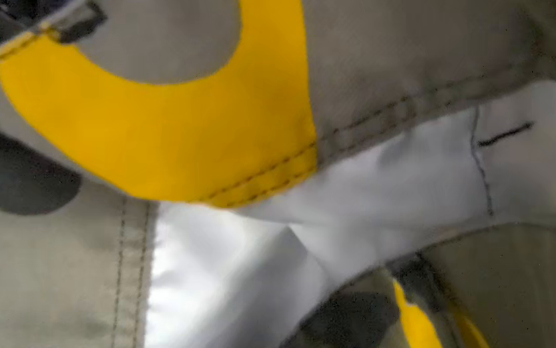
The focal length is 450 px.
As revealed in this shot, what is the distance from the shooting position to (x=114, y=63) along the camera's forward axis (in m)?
0.086

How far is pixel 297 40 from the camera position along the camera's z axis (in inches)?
3.22

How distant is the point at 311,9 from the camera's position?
0.258ft

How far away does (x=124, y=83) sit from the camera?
87mm

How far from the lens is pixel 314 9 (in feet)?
0.258

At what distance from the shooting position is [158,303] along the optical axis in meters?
0.131

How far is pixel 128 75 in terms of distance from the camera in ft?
0.284
